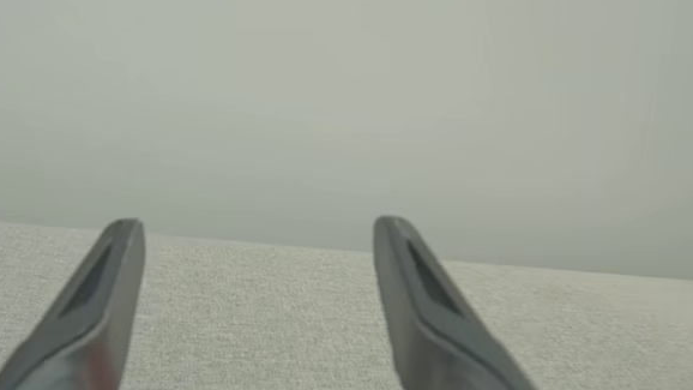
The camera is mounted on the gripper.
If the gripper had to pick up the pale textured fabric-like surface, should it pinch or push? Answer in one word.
Pinch
Looking from the camera, how much further away is the point at (682, 139) than the point at (247, 1), in centimetres? Tell me briefly.
Around 17.3 centimetres, I think.
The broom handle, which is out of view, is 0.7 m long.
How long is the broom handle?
The broom handle is 0.7 m long.
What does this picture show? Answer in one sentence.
Two grey gripper fingers point toward a pale, textured, fabric-like surface, with a plain greyish-white background behind it.
